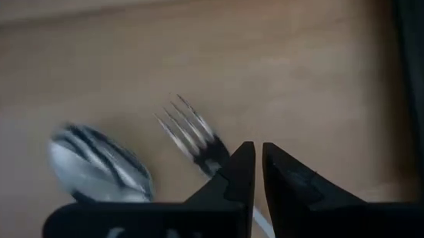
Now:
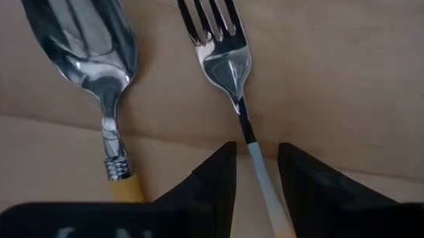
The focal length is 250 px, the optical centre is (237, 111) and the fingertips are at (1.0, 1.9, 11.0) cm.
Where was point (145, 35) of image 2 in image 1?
[151, 166]
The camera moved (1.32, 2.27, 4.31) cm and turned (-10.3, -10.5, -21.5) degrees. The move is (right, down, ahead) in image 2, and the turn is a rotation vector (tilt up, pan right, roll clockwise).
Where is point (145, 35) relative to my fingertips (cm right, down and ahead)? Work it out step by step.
Same point in image 1: (151, 166)
Lens distortion: small
Without the rotation = (151, 166) rotated by (10.3, 10.5, 21.5) degrees = (195, 95)
Parallax in y = 95 - 35 = 60 px
Pixels from centre = 95 - 111 = -16 px
Depth = (focal length * move down - pixels from centre * move ahead) / parallax = (250 * 2.27 - (-16) * 4.31) / 60 = (567.5 - (-68.96)) / 60 = 636.46 / 60 = 10.6 cm
Right of the camera = (x - centre x) * depth / focal length = (145 - 237) * 10.6 / 250 = -3.9 cm
Down from the camera = (y - centre y) * depth / focal length = (35 - 111) * 10.6 / 250 = -3.2 cm
Offset = (right, down, depth) - fingertips = (-3.9, -3.2, 10.6) - (1.0, 1.9, 11.0) = (-4.9, -5.1, -0.4) cm
Would the fingertips close on that exact spot? no
